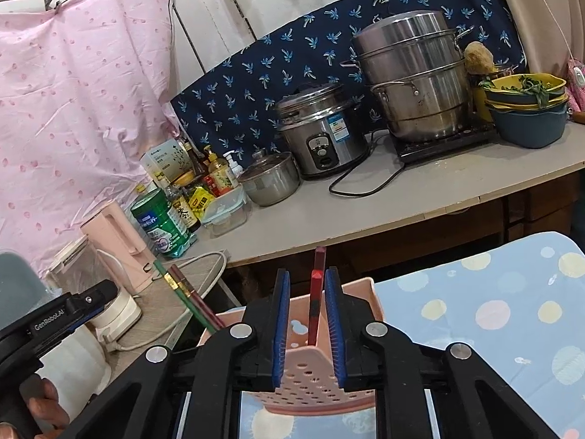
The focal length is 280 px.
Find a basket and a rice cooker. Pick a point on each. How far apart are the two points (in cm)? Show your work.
Basket: pixel (310, 389), depth ≈ 23.6 cm
Rice cooker: pixel (320, 126), depth ≈ 74.9 cm
Offset across the image ≈ 41.5 cm
Depth offset = 74.9 - 23.6 = 51.3 cm
Distance = √(offset across the image² + depth offset²) = √(41.5² + 51.3²) = 66.0 cm
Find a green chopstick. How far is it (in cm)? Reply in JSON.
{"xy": [169, 279], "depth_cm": 27.0}
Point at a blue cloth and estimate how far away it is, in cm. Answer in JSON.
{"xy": [226, 110], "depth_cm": 107.8}
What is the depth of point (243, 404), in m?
0.309
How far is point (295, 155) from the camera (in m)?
0.835
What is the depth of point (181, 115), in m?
1.115
